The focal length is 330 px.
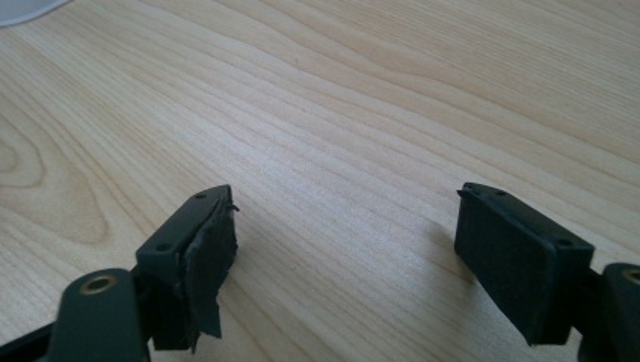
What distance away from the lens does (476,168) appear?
4.85 inches

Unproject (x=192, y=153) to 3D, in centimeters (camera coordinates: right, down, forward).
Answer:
(-4.9, -1.1, 12.8)

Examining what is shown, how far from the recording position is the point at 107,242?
0.362ft

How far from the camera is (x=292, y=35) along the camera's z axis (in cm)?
16.1

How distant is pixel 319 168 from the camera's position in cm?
12.4

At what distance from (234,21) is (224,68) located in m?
0.03

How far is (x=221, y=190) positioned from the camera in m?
0.09

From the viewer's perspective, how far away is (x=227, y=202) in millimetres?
86

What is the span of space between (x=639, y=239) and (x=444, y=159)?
67 mm

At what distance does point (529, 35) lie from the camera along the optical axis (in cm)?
15.9

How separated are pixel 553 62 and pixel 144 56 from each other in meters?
0.19

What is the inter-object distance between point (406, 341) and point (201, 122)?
0.11 m

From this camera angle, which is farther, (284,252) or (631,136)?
(631,136)

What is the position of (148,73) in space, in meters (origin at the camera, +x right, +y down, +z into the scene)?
(-0.078, -0.049, 0.149)

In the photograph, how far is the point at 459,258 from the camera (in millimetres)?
107

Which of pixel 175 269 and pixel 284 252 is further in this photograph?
pixel 284 252

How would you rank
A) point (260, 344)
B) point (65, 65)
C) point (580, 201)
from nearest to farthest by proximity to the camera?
point (260, 344) < point (580, 201) < point (65, 65)

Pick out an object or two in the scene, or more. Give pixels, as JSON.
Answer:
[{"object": "box", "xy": [26, 9]}]
